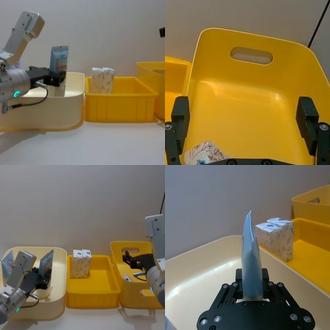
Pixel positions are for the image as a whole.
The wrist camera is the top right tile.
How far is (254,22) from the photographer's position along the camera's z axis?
0.443m

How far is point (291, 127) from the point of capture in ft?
1.571

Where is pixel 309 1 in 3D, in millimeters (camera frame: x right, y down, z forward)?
(100, -132, 420)

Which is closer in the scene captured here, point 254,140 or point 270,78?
point 254,140

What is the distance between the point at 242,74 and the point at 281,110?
99mm

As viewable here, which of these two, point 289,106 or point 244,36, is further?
point 289,106

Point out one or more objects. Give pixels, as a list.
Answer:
- small carton (201, 154)

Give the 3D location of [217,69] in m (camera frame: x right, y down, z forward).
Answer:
(-0.057, -0.024, 0.495)

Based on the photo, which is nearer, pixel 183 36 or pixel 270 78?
pixel 183 36

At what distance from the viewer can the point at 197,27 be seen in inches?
17.49

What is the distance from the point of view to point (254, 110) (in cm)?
48.9

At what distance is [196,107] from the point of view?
1.487ft

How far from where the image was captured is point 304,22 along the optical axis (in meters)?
0.446

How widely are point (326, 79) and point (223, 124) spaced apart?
0.181 metres

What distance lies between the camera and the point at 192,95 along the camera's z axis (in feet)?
1.509

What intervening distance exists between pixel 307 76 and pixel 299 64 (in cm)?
2.9

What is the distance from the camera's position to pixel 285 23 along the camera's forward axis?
0.445 m

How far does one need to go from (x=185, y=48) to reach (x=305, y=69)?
0.222 meters
